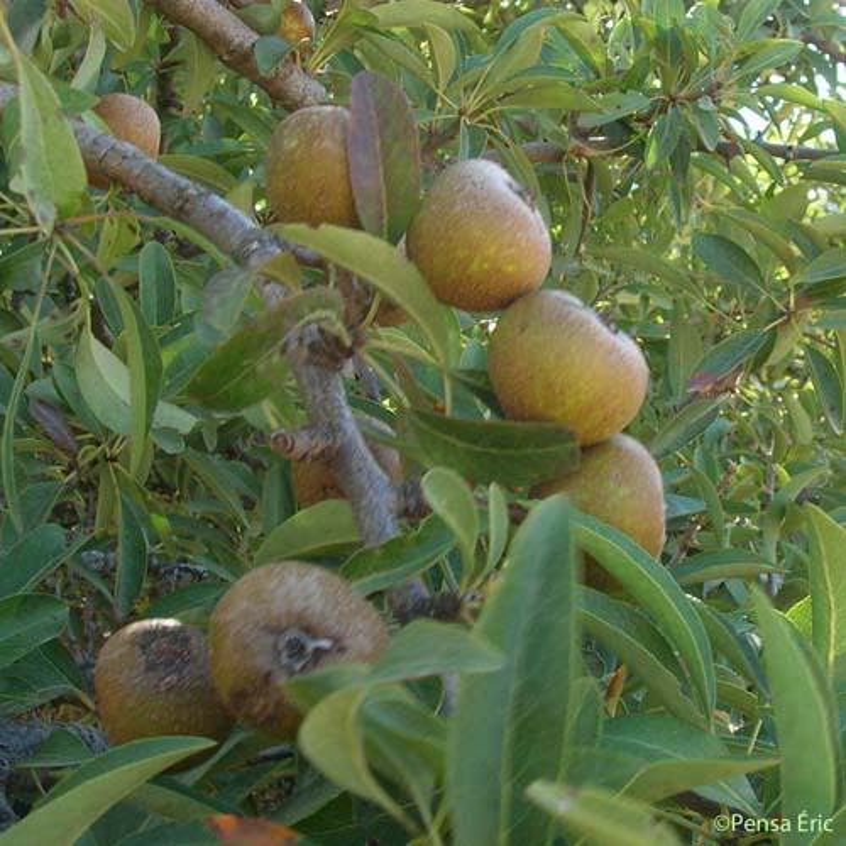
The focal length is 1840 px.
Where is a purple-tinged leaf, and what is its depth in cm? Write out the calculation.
Position in the image: (383, 156)
Endpoints: (374, 73), (391, 242)
Size in pixels = sqrt((391 - 374)**2 + (242 - 73)**2) = 170 px
Real size ~ 3.7 cm
Distance from the camera = focal length * real size / size in pixels = 1840 * 3.7 / 170 = 40.0 cm
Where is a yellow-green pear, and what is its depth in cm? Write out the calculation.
Position in the image: (565, 368)
Endpoints: (498, 325), (637, 412)
Size in pixels = sqrt((637 - 498)**2 + (412 - 325)**2) = 164 px
Real size ~ 3.6 cm
Distance from the camera = focal length * real size / size in pixels = 1840 * 3.6 / 164 = 40.4 cm
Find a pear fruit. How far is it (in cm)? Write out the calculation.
Position in the image: (285, 638)
Endpoints: (219, 692), (351, 586)
Size in pixels = sqrt((351 - 219)**2 + (692 - 586)**2) = 169 px
Real size ~ 3.3 cm
Distance from the camera = focal length * real size / size in pixels = 1840 * 3.3 / 169 = 35.9 cm
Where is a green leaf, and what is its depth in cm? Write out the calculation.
Position in the image: (801, 721)
Endpoints: (757, 589), (811, 840)
Size in pixels = sqrt((811 - 757)**2 + (840 - 589)**2) = 257 px
Real size ~ 4.8 cm
Distance from the camera = focal length * real size / size in pixels = 1840 * 4.8 / 257 = 34.4 cm
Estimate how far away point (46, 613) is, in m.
0.436
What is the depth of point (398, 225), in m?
0.406
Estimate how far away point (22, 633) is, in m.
0.432
